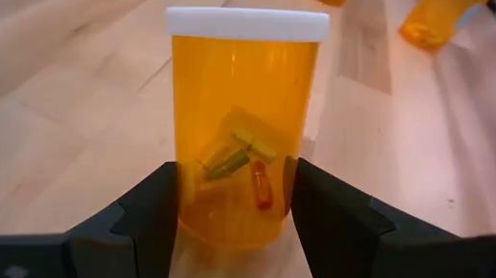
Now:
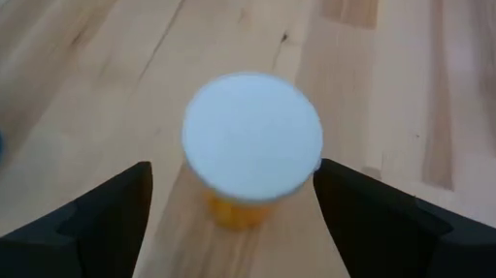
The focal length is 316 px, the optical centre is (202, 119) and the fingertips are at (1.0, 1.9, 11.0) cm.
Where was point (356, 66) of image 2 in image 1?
[379, 123]
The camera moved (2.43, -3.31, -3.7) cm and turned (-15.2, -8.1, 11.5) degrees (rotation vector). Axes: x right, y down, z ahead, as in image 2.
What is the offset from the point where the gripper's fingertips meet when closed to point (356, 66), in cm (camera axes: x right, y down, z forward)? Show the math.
In image 1: (379, 123)
Lens distortion: small
With the camera's turn undone = (379, 123) rotated by (15.2, 8.1, -11.5) degrees = (442, -13)
Parallax in x = 442 - 356 = 86 px
Pixels from centre = 442 - 202 = 240 px
Depth = (focal length * move right - pixels from centre * move ahead) / parallax = (316 * 2.43 - 240 * (-3.7)) / 86 = (767.88 - (-888)) / 86 = 1655.88 / 86 = 19.3 cm
Right of the camera = (x - centre x) * depth / focal length = (356 - 202) * 19.3 / 316 = 9.4 cm
Down from the camera = (y - centre y) * depth / focal length = (66 - 119) * 19.3 / 316 = -3.2 cm
From the fingertips = (right, down, depth) - fingertips = (9.4, -3.2, 19.3) - (1.0, 1.9, 11.0) = (8.4, -5.1, 8.3) cm
Between the fingers? no
